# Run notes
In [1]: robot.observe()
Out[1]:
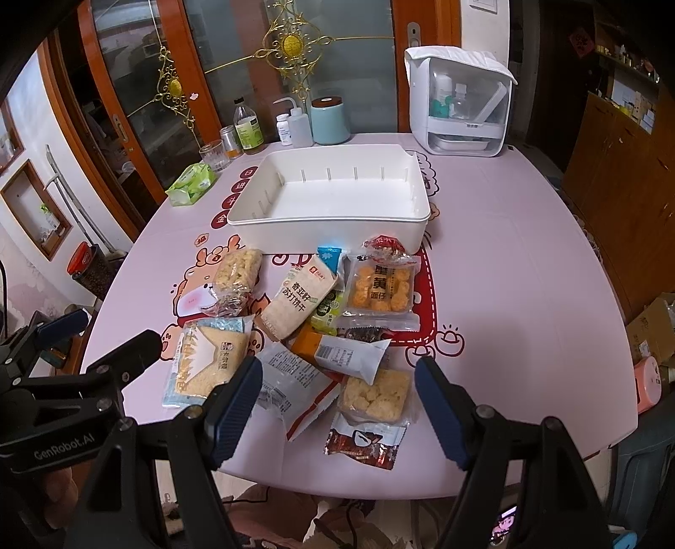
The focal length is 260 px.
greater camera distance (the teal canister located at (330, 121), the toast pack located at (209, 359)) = teal canister
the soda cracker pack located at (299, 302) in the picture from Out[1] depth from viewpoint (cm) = 33.2
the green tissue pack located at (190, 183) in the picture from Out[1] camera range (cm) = 58.0
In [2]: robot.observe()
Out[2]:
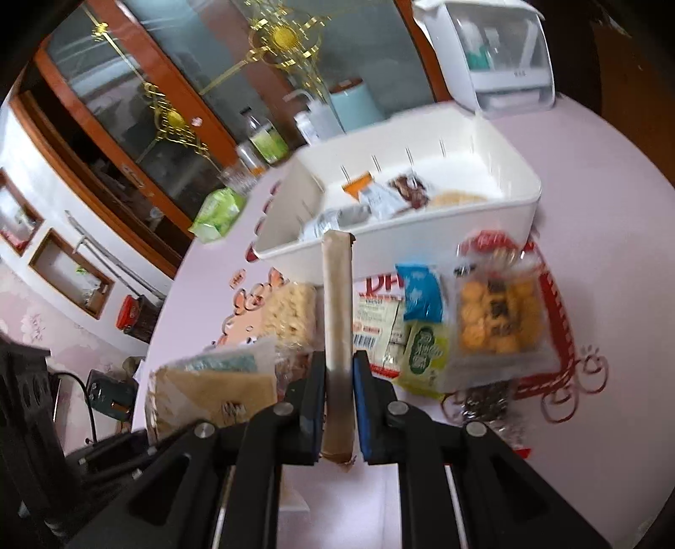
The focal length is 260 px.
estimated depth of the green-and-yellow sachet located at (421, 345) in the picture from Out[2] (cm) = 21.4
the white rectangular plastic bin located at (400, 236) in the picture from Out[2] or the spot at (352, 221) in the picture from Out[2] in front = white rectangular plastic bin located at (400, 236) in the picture from Out[2]
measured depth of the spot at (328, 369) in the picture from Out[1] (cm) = 29.1
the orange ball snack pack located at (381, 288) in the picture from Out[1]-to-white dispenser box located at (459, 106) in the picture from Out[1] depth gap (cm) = 13.7
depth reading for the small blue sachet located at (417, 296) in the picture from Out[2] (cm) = 22.4
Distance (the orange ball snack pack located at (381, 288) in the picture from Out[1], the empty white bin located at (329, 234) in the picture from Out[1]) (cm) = 11.3
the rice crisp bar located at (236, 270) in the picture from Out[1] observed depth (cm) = 37.0
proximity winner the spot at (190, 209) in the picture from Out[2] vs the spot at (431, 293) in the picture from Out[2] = spot at (431, 293) in the picture from Out[2]
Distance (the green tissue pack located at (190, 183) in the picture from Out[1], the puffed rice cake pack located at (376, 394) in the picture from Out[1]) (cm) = 68.3
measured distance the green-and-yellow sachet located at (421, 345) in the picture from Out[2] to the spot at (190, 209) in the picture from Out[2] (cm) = 107.4
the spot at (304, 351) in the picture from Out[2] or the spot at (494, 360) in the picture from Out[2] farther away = spot at (304, 351) in the picture from Out[2]
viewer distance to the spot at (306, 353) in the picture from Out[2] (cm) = 25.6
